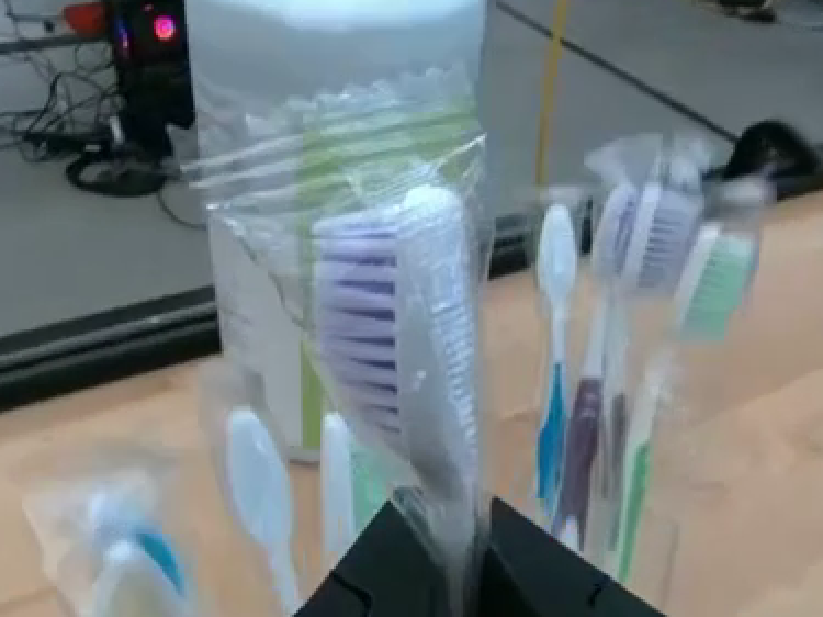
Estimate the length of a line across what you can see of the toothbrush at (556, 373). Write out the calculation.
Actual size ≈ 10.1 cm
Endpoints: (556, 205), (556, 497)
Size in pixels = 497 - 205 = 292 px
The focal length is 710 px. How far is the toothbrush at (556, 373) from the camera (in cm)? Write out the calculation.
Distance from the camera = focal length × actual size / size in pixels = 710 × 10.1 / 292 = 24.6 cm
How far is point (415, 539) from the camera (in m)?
0.09
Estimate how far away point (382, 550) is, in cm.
8.3
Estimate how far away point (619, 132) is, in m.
2.71
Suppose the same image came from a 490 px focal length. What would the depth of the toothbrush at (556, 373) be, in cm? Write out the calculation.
Distance from the camera = focal length × actual size / size in pixels = 490 × 10.1 / 292 = 16.9 cm
